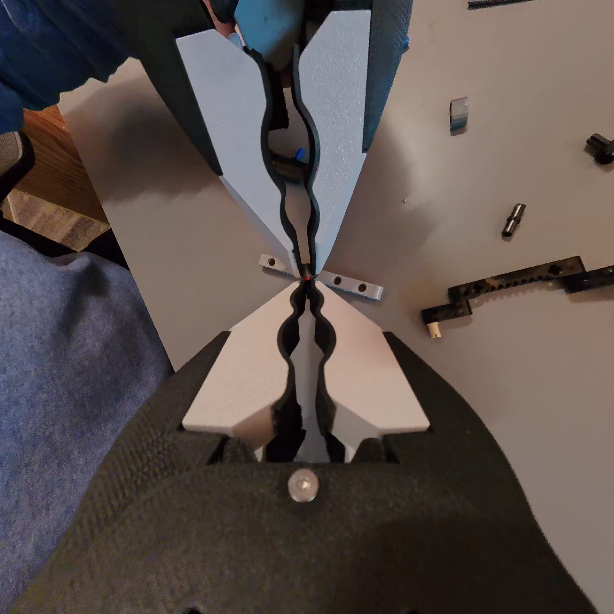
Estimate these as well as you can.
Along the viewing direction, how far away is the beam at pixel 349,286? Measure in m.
0.16 m
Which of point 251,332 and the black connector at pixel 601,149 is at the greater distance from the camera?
The black connector at pixel 601,149
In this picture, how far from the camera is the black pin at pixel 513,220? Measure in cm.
13 cm
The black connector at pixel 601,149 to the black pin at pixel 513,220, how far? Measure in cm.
5 cm
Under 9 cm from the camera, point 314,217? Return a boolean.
False
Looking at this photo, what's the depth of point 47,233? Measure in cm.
180 cm
